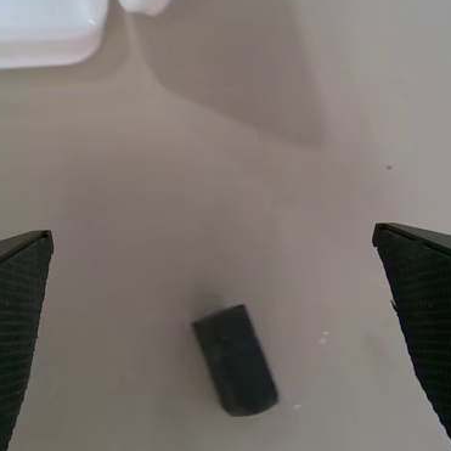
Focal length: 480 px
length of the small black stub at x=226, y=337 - 0.029 m.
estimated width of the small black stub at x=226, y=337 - 0.016 m.
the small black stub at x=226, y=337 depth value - 0.140 m.
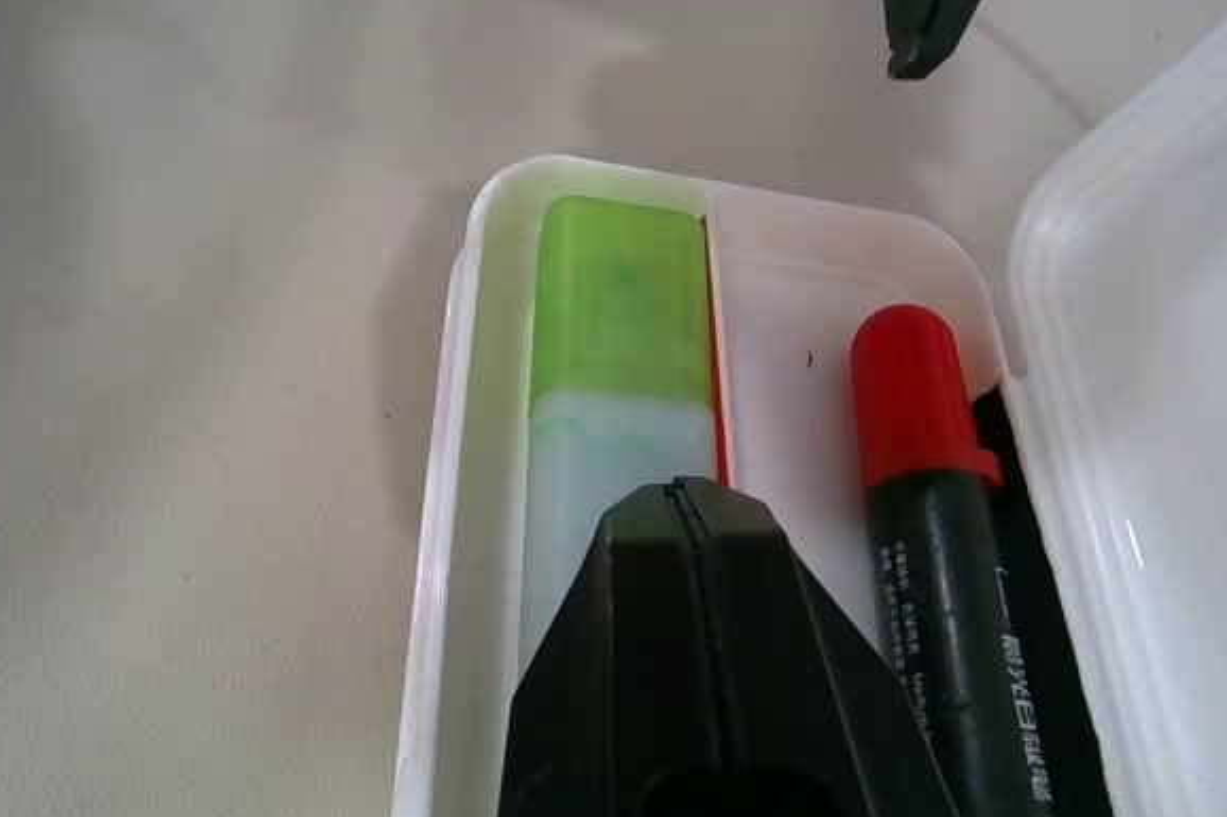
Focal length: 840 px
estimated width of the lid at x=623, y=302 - 0.025 m.
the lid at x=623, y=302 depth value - 0.121 m.
